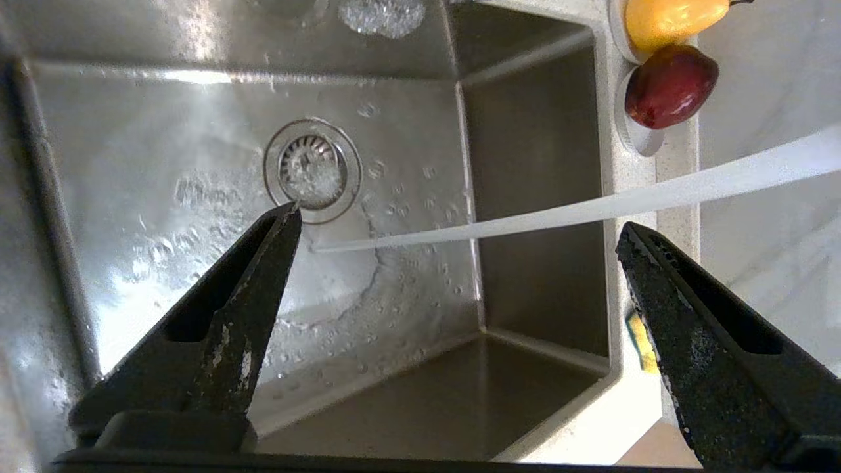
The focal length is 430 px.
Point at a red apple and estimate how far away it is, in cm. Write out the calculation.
Position in the image: (673, 81)
Edge pixels: (639, 66), (699, 107)
Size in the image = sqrt((699 - 639)^2 + (107 - 66)^2) = 73 px
Actual size: about 7.8 cm
Distance from the camera = focal length * actual size / size in the image = 430 * 7.8 / 73 = 45.9 cm
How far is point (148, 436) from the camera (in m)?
0.059
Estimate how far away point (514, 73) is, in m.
0.574
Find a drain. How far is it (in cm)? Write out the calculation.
Position in the image: (311, 169)
Edge pixels: (270, 142), (354, 197)
Size in the image = sqrt((354 - 270)^2 + (197 - 142)^2) = 100 px
Actual size: about 11.9 cm
Distance from the camera = focal length * actual size / size in the image = 430 * 11.9 / 100 = 51.2 cm
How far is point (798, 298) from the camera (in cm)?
48.2
